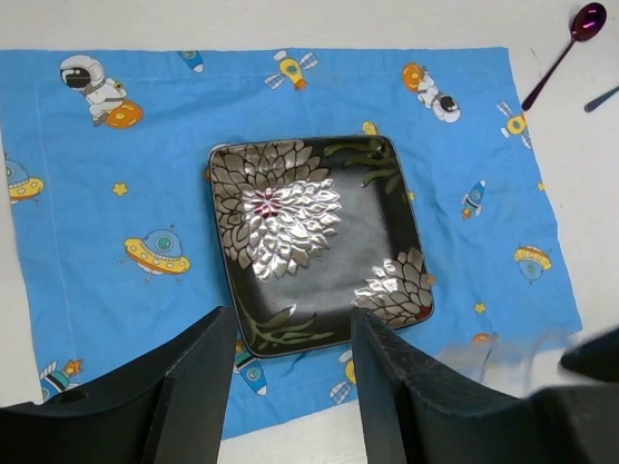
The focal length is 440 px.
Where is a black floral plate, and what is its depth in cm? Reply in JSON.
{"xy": [316, 217], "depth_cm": 42.0}
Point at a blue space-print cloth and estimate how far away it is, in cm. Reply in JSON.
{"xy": [110, 132], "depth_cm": 38.1}
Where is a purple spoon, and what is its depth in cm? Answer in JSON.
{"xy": [590, 19], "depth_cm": 57.5}
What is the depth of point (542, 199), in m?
0.52
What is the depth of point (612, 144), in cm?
57.4
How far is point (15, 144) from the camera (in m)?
0.36
